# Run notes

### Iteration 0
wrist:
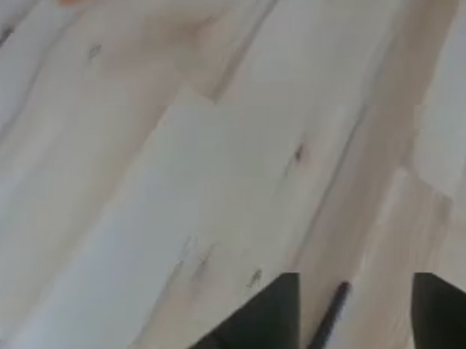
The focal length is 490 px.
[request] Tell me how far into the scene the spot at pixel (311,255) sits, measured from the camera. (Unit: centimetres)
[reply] 25.7 cm
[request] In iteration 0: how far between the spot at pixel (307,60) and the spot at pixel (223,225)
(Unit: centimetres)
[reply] 11.7 cm
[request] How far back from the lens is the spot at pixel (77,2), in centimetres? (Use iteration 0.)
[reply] 27.5 cm

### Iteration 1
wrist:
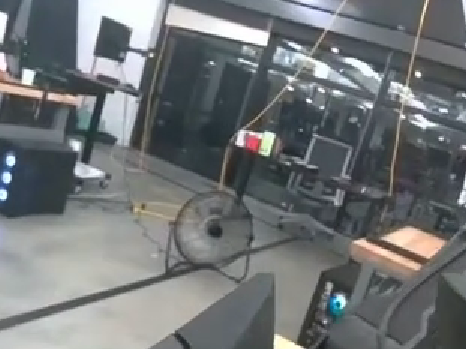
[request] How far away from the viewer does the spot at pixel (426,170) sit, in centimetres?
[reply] 440.9 cm

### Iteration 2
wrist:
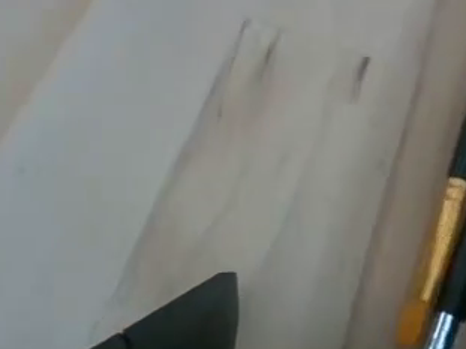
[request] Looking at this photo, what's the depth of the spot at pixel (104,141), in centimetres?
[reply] 13.5 cm

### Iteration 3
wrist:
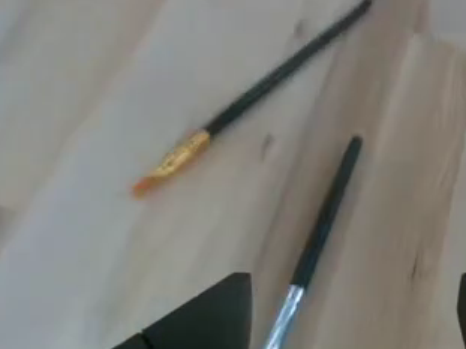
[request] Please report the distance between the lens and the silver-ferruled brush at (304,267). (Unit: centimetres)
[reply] 20.3 cm
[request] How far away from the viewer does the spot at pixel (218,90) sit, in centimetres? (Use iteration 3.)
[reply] 25.0 cm
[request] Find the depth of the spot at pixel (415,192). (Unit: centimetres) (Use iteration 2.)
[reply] 12.2 cm

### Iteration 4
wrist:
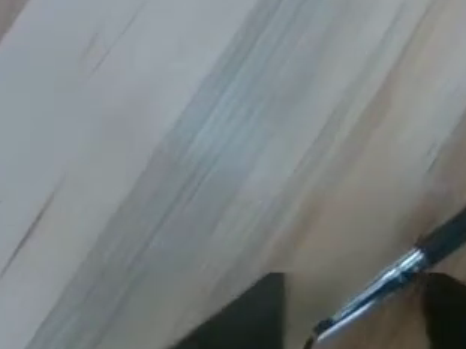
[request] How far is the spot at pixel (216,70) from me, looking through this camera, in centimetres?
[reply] 10.6 cm
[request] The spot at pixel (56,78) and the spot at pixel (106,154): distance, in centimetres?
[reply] 1.9 cm
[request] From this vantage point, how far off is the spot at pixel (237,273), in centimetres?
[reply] 10.3 cm
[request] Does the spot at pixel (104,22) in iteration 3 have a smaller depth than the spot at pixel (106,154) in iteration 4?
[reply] No
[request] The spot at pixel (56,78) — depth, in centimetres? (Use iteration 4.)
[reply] 11.1 cm
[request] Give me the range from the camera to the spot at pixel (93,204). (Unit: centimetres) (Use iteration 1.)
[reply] 423.9 cm
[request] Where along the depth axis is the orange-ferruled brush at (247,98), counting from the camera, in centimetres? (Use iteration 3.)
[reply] 24.7 cm
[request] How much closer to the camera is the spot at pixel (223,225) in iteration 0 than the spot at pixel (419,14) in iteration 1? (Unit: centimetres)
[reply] 426.0 cm
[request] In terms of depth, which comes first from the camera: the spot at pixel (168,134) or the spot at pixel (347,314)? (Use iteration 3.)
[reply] The spot at pixel (347,314)
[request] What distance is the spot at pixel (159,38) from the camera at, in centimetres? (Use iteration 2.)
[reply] 14.7 cm
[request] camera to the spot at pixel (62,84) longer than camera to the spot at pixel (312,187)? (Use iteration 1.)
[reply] No
